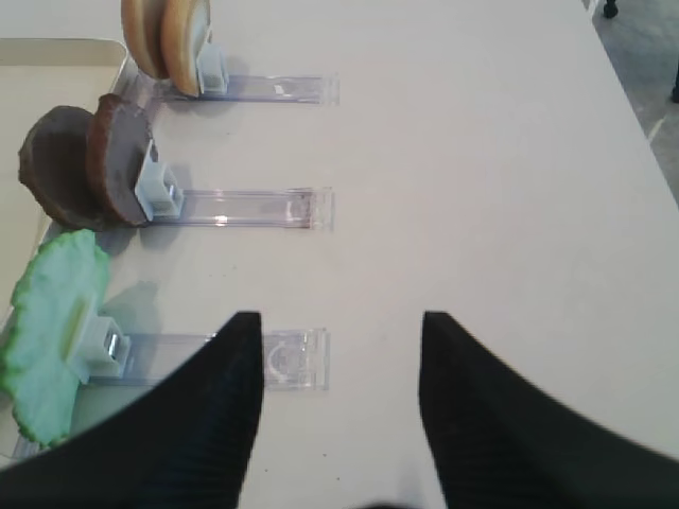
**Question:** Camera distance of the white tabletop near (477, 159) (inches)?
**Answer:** The depth is 17.3 inches.

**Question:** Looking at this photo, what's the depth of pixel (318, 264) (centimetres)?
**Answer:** It's 37.8 centimetres away.

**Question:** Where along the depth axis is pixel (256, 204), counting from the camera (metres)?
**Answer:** About 0.412 metres.

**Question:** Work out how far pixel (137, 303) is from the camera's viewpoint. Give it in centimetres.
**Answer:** Maybe 35.9 centimetres.

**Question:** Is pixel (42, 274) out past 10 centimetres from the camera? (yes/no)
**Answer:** Yes

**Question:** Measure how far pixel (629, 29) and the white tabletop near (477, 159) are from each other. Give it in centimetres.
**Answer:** Around 190.9 centimetres, point to point.

